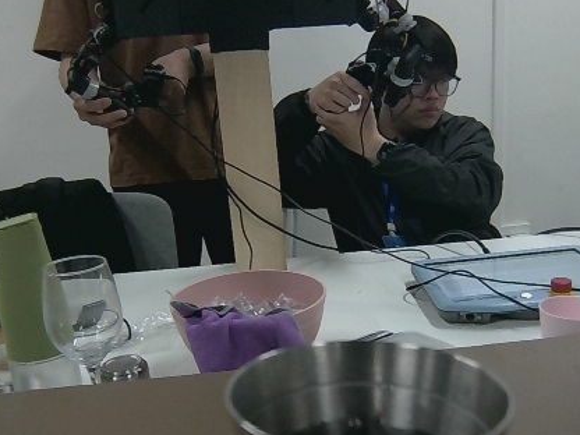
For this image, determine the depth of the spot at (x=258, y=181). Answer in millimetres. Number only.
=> 1168
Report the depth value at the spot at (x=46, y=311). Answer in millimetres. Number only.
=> 631
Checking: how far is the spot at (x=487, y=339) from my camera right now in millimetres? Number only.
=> 849
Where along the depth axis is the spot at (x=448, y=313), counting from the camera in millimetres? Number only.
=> 907
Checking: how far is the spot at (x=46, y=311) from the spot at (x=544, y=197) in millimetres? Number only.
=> 2398
